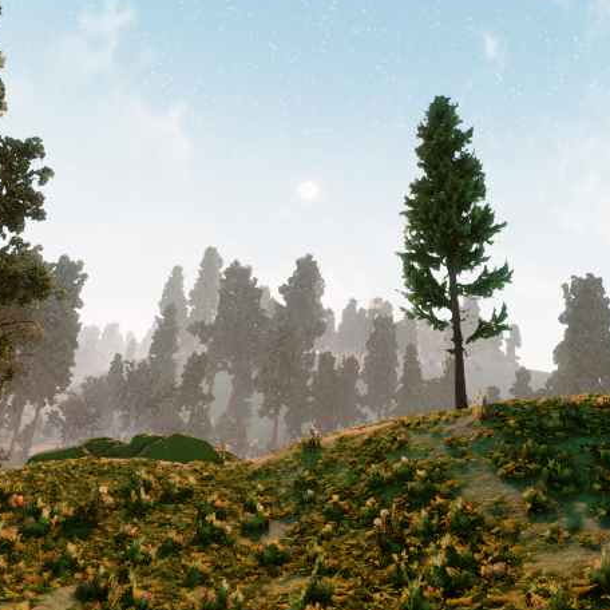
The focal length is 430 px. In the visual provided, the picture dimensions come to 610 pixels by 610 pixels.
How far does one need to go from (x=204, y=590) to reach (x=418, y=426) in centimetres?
950

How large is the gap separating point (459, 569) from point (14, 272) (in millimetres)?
34449

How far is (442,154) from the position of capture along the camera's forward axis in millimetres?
20852

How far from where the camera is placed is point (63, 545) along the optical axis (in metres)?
8.53

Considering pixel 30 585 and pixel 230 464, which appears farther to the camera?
pixel 230 464

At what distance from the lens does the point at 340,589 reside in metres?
7.15

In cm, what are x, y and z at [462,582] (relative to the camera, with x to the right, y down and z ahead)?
(230, 397, 651)

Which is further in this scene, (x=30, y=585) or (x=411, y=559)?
(x=411, y=559)

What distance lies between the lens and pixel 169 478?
45.9 ft

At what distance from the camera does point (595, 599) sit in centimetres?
536

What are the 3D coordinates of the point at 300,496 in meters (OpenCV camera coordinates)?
(-0.08, 5.47, 12.99)

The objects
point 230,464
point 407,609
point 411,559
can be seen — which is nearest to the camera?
point 407,609

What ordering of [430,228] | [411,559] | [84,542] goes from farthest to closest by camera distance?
1. [430,228]
2. [84,542]
3. [411,559]

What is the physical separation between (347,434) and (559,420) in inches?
315

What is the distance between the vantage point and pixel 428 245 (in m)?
21.2

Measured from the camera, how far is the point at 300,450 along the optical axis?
1650cm

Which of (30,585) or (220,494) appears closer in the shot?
(30,585)

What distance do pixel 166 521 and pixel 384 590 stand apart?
6043mm

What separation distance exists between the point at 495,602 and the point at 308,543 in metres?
4.84

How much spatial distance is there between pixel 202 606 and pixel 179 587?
116cm

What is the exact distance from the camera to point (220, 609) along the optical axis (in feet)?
22.2

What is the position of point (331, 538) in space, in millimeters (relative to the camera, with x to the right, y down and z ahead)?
(627, 5150, 10098)

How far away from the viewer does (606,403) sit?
12.5 m
